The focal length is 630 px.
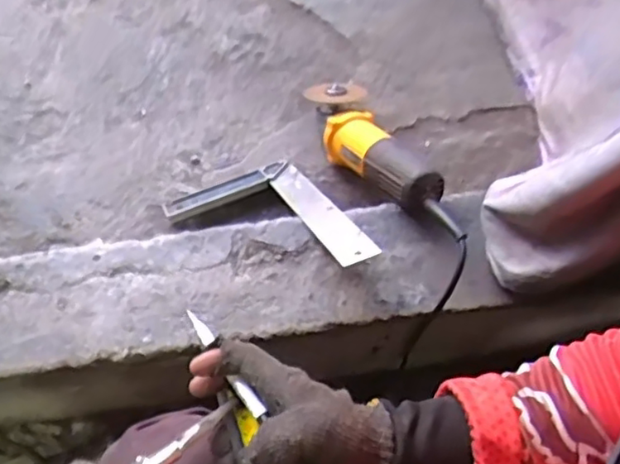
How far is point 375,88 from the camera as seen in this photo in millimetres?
945

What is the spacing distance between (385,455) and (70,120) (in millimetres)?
717

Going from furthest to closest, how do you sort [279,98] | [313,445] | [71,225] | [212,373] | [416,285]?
[279,98] → [71,225] → [416,285] → [212,373] → [313,445]

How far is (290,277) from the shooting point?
0.724 m

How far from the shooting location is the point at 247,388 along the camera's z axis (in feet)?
1.580

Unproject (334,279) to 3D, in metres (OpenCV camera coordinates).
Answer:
(0.027, 0.055, 0.718)

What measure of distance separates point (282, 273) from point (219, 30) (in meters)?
0.465

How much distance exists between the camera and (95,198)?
870 mm

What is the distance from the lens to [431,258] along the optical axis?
2.374ft

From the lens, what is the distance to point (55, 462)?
0.958 m

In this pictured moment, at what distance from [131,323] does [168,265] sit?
7.9 centimetres

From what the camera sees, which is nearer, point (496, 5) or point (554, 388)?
point (554, 388)

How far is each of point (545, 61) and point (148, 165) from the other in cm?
57.8

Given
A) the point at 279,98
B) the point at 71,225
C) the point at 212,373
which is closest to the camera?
the point at 212,373

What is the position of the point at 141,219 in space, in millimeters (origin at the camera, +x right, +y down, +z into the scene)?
(-232, -17, 859)

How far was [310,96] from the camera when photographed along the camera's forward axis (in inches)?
34.95

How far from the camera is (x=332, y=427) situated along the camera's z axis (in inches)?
16.26

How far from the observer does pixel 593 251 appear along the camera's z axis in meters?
0.583

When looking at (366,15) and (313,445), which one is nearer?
(313,445)

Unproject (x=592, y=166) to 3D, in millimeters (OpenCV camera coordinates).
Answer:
(206, -47, 485)

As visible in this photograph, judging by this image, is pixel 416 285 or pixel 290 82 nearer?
pixel 416 285

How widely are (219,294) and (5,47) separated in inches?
22.95

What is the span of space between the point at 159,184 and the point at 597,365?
621 mm
